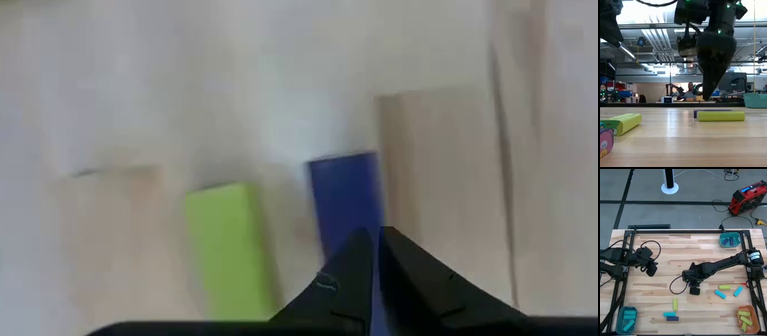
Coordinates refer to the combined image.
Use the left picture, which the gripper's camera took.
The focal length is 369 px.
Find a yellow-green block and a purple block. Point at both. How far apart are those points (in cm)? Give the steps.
Yellow-green block: pixel (227, 248), depth ≈ 13.4 cm
Purple block: pixel (347, 191), depth ≈ 13.9 cm
Difference in the image plane ≈ 4.8 cm
Depth difference = 13.9 - 13.4 = 0.5 cm
Distance = √(difference in the image plane² + depth difference²) = √(4.8² + 0.5²) = 4.8 cm
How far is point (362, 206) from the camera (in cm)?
13.9
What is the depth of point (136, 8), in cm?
13.8
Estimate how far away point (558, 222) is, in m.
0.142
